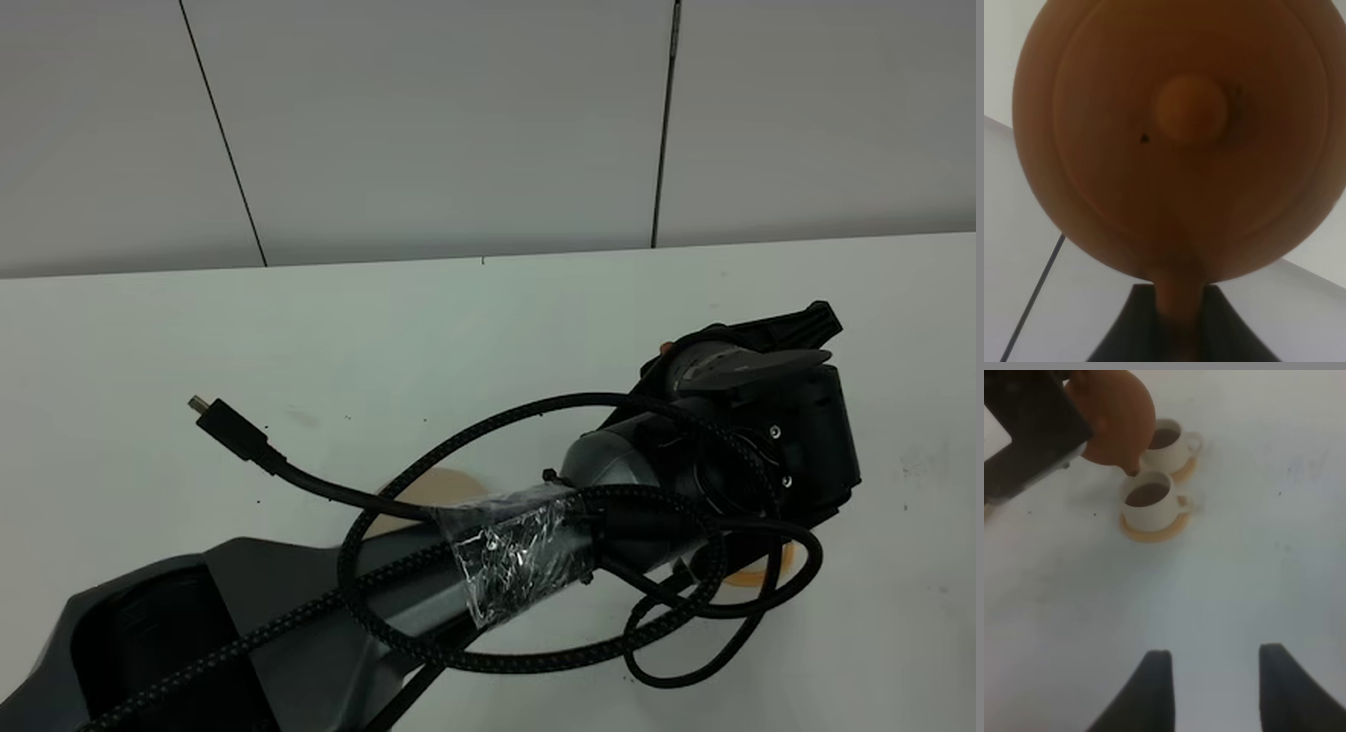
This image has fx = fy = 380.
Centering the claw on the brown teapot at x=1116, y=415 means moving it 0.076m to the left and 0.058m up.
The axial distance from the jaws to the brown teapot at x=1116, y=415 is 0.296m.
